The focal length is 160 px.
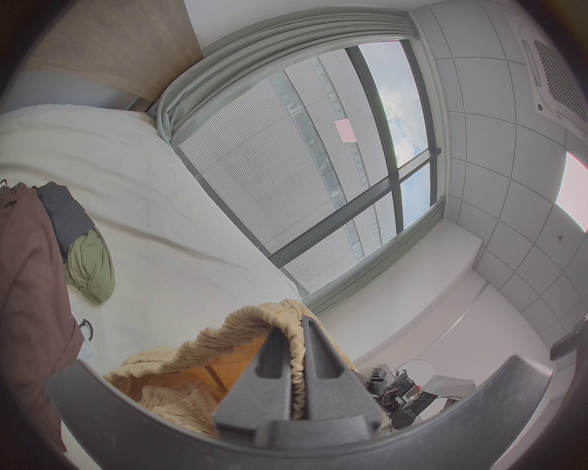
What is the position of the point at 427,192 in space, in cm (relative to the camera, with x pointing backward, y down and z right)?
(-191.8, -65.1, 202.0)

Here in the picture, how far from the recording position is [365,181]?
154.4 cm

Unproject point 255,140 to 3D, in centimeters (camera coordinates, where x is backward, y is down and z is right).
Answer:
(-102.3, -68.1, -27.6)

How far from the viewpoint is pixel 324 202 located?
1.514 metres

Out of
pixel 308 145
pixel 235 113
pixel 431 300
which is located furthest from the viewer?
pixel 431 300

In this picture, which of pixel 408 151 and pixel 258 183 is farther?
pixel 408 151

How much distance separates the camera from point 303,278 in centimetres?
178.6

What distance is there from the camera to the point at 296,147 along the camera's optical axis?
1.147m

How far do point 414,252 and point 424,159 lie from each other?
1309mm

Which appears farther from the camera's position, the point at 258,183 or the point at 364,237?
the point at 364,237

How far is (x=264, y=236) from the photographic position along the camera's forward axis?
4.851ft

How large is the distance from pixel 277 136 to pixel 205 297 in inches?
44.21

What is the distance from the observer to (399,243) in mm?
1881

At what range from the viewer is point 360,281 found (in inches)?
77.14

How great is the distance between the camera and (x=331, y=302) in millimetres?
1951

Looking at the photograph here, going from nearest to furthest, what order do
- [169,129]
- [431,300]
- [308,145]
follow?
[169,129] → [308,145] → [431,300]

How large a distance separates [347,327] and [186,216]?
209.6 cm

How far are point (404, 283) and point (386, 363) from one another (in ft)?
4.095

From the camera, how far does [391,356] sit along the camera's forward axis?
1.756 metres

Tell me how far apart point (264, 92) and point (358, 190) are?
1251mm

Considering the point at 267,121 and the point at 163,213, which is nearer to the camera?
the point at 163,213

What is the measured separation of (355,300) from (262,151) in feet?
6.790

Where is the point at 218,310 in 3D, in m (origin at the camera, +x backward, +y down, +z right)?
(-0.466, 0.249, -0.248)
